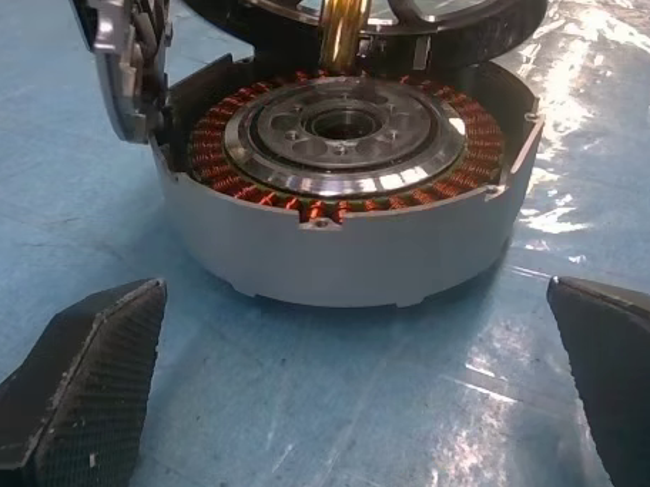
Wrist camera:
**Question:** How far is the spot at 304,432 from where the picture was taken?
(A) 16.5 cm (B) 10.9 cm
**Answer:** (B) 10.9 cm

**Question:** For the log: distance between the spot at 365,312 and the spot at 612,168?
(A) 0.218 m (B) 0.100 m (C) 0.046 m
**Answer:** (B) 0.100 m

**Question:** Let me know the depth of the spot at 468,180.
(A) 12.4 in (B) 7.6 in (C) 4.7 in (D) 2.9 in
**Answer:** (C) 4.7 in

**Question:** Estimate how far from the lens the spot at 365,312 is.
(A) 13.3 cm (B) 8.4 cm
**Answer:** (A) 13.3 cm

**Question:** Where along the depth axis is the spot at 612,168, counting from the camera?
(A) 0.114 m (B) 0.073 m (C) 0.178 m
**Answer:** (C) 0.178 m

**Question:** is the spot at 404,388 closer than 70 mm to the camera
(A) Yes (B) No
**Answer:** (B) No

